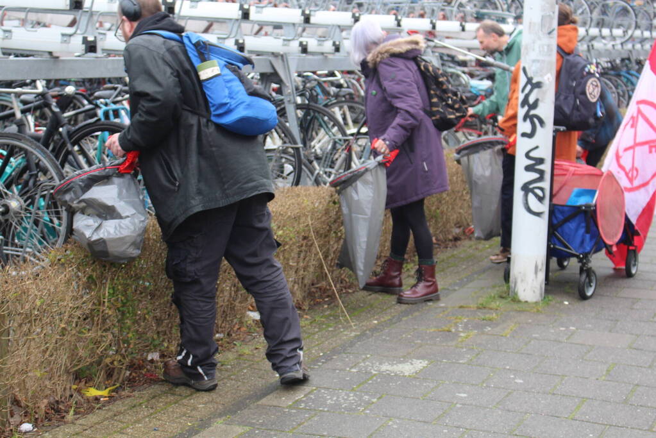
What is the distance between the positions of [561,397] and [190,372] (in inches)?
67.0

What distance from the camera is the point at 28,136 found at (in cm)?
496

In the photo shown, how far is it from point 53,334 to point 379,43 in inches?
112

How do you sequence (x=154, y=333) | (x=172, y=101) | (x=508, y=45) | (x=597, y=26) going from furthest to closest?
(x=597, y=26) > (x=508, y=45) > (x=154, y=333) > (x=172, y=101)

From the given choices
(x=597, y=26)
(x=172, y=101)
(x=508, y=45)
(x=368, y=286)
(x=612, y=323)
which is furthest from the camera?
(x=597, y=26)

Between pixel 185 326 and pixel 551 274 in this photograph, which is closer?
pixel 185 326

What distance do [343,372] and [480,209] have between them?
2539 millimetres

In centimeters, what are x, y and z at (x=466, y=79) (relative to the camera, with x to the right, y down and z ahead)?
(176, -177, 1084)

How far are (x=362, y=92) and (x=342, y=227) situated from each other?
523 cm

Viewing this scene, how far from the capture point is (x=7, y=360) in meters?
3.38

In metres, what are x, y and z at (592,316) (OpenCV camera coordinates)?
(1.58, 0.58, 5.09)

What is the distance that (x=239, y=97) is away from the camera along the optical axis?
373 cm

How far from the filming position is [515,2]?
15242mm

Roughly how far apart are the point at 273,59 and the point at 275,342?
12.6ft

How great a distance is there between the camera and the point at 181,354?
402cm

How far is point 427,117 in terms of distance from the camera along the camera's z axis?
5.43 metres

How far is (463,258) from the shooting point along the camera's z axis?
696 centimetres

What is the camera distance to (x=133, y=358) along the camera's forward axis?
4121mm

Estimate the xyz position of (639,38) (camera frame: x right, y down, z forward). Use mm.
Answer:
(6507, -3776, 17844)

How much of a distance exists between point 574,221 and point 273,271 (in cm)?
229

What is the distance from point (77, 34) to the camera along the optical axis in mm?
5672

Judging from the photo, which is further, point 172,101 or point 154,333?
point 154,333

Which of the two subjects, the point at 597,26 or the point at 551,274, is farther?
the point at 597,26
